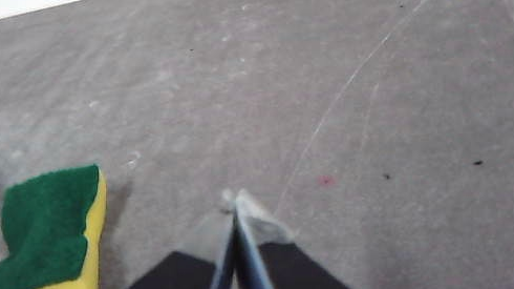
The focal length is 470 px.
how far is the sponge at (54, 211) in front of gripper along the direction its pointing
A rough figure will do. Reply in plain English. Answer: The fingertips would come level with the sponge at (54, 211) after a forward move of 5 inches.
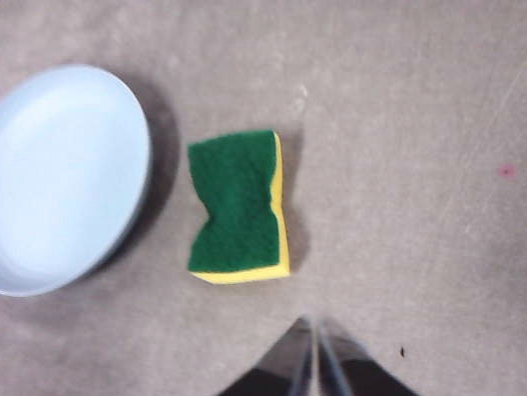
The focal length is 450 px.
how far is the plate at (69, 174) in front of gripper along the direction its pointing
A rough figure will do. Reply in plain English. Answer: The fingertips would come level with the plate at (69, 174) after a forward move of 11 inches.
